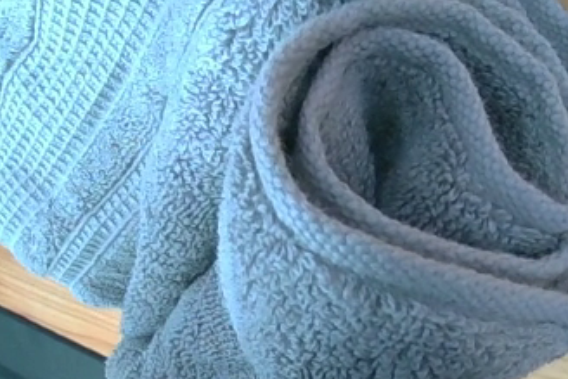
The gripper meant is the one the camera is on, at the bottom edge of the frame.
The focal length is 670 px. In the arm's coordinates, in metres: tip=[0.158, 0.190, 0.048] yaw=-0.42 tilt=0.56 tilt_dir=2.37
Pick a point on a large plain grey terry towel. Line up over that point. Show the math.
Large plain grey terry towel: pixel (276, 104)
Going straight down, the gripper lands at: (423, 276)
Offset right in the image ≈ -0.002 m
Offset up in the image ≈ 0.068 m
Image right, in the arm's axes = (cos(yaw), sin(yaw)) = (cos(-0.42), sin(-0.42)) = (0.913, -0.408)
Image up, in the arm's axes = (-sin(yaw), cos(yaw)) = (0.408, 0.913)
Move = offset right * image right + offset up * image up = -0.002 * (0.913, -0.408) + 0.068 * (0.408, 0.913) = (0.026, 0.063) m
Target = tip + move = (0.158, 0.190) + (0.026, 0.063) = (0.184, 0.253) m
Length of the move = sqrt(0.026^2 + 0.063^2) = 0.068 m
Lined up already (within 0.02 m)? 0.068 >= 0.02, so no
